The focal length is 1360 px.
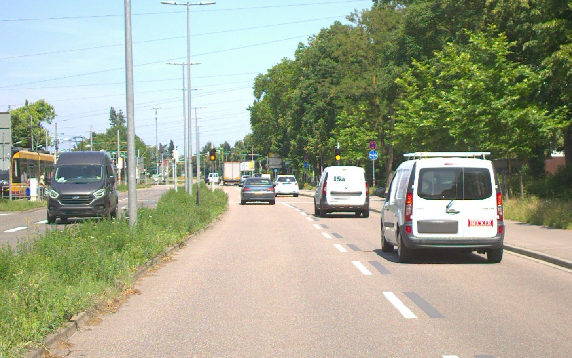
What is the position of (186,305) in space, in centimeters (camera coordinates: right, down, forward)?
(-112, 143, 1535)

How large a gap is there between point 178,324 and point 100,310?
0.93 m

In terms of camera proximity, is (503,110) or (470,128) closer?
(503,110)

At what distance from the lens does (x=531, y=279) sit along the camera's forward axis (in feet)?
62.9

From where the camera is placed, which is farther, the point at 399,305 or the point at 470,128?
the point at 470,128

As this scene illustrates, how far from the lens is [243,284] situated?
59.5 ft

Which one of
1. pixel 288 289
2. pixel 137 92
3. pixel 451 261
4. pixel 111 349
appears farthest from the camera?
pixel 137 92

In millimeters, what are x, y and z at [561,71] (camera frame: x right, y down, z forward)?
(10576, -4084, 52095)

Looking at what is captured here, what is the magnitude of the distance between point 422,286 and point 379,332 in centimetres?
502

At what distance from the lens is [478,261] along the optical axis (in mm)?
22931

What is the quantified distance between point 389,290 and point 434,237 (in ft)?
15.0

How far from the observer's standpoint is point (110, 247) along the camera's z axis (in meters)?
20.0

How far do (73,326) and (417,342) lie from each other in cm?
312

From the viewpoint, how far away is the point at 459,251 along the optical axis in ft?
74.0

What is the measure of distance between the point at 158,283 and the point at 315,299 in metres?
3.07

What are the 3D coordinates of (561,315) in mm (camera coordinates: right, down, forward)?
(2940, 1452, 14452)

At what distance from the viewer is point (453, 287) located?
17.9 meters

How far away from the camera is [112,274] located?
1659 centimetres

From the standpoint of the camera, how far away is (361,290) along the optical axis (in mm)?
17466

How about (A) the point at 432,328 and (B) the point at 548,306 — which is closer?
(A) the point at 432,328

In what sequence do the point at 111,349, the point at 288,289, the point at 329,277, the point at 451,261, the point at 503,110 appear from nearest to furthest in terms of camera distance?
the point at 111,349, the point at 288,289, the point at 329,277, the point at 451,261, the point at 503,110

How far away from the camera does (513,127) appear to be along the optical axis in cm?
4415

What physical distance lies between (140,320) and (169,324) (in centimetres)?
55
